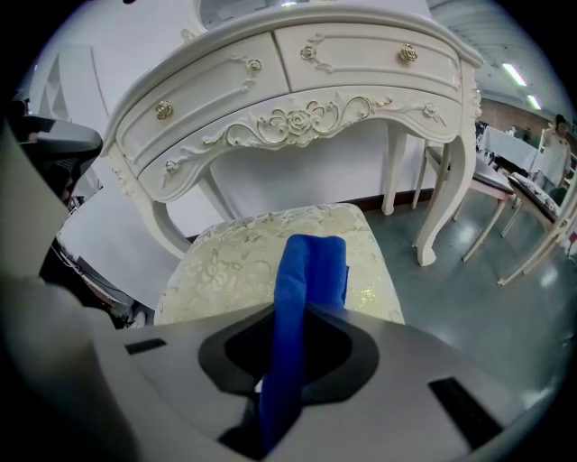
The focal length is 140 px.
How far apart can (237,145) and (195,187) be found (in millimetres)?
665

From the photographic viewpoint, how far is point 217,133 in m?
0.183

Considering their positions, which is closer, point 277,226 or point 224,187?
point 277,226

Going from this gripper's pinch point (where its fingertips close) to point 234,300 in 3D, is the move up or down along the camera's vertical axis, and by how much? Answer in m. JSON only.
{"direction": "down", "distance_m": 0.019}

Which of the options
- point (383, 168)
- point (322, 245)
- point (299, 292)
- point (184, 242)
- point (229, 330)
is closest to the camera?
point (229, 330)

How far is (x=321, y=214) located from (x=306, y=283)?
124mm

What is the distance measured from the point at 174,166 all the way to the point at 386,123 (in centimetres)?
82.2

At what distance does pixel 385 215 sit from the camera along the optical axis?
0.735 meters

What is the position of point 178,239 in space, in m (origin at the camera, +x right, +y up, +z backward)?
(-0.363, -0.017, -0.368)

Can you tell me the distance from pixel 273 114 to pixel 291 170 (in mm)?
495

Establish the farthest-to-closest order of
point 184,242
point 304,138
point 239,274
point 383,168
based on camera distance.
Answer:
point 383,168 → point 184,242 → point 304,138 → point 239,274

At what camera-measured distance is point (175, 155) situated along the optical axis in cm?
18.6

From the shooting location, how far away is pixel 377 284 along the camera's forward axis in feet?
0.369

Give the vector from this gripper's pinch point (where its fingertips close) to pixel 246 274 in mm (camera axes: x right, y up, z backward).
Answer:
(-46, 5, -48)

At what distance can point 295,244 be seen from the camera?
0.399 ft

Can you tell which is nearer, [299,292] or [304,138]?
[299,292]

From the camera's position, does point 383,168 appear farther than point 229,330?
Yes

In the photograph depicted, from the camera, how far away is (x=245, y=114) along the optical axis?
0.172m

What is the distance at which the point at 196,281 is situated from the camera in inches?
6.57

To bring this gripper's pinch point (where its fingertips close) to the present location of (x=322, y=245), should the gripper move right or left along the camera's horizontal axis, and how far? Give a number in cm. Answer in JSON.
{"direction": "right", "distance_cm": 3.5}

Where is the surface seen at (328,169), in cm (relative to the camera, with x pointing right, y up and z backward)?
(19.1, 33.2, -64.6)

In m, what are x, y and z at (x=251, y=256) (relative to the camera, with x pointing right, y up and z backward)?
(-0.051, -0.030, -0.173)

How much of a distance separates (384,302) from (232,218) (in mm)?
757

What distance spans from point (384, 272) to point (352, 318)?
0.079m

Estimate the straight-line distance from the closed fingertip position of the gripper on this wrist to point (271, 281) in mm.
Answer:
37

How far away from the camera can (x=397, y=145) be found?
44.6 centimetres

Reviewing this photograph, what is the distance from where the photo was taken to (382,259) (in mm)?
139
